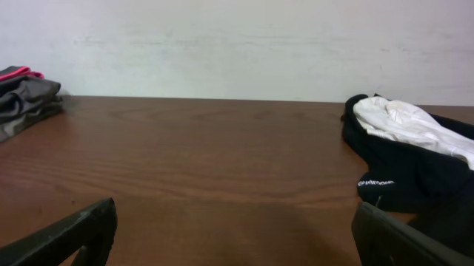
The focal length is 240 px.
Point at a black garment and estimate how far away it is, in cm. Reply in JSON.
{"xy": [420, 176], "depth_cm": 32.3}
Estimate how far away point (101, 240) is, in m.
0.084
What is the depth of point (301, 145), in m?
0.435
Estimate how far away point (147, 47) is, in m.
0.577
